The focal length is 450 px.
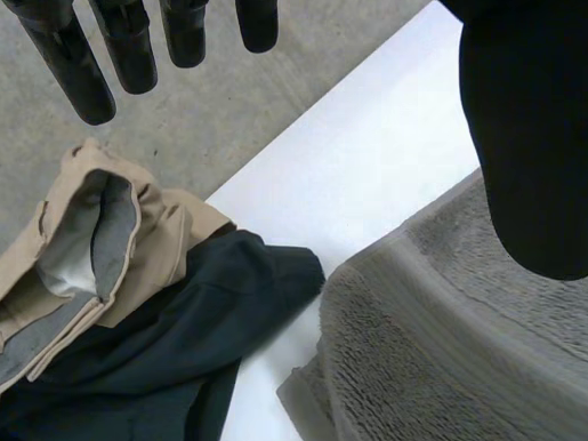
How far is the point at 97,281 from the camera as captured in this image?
0.918ft

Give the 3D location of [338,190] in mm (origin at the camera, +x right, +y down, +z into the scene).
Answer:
(41, -28, 417)

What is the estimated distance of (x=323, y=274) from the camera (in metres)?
0.327

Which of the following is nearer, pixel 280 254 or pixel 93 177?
pixel 93 177

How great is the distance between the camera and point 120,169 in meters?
0.268

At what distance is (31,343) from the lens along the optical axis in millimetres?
253

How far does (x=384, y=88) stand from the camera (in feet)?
1.778

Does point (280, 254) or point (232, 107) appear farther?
point (232, 107)

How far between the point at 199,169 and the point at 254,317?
0.396 meters

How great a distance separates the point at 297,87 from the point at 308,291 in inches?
17.15

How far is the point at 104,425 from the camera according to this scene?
0.870 feet

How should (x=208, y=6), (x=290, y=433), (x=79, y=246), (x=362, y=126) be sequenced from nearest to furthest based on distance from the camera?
(x=290, y=433)
(x=79, y=246)
(x=362, y=126)
(x=208, y=6)

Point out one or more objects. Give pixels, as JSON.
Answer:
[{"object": "towel", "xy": [477, 379]}]

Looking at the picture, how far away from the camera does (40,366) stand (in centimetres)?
23.5

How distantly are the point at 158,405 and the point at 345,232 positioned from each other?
0.603ft

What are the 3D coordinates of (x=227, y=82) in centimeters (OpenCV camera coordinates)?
(-9.5, -19.6, 63.5)

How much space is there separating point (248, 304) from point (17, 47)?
0.472 meters

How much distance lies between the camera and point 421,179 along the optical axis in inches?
13.59
